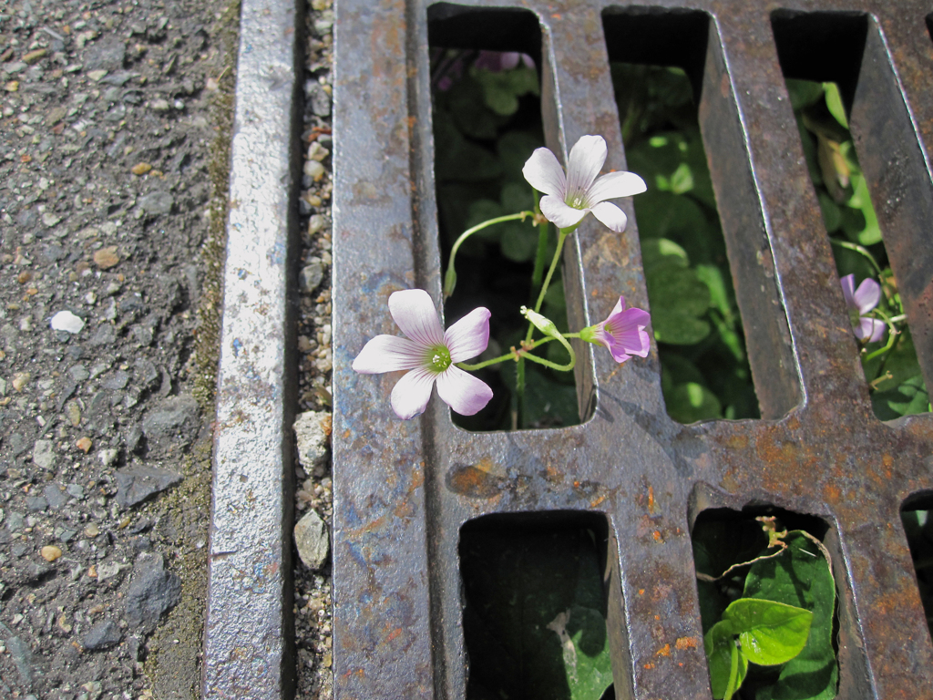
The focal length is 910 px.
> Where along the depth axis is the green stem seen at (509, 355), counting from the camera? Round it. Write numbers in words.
sixteen centimetres
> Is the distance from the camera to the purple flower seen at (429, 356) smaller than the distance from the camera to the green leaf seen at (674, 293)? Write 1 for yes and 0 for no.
1
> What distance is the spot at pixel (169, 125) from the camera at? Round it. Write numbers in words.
eighteen centimetres
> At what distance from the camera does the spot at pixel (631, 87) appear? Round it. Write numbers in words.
twenty-four centimetres
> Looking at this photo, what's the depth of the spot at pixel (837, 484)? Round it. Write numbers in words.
fifteen centimetres
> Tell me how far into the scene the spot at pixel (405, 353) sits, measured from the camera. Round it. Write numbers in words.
fourteen centimetres
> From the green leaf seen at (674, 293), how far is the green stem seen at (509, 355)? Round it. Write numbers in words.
six centimetres
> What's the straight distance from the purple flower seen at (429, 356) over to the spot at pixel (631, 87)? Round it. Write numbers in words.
twelve centimetres
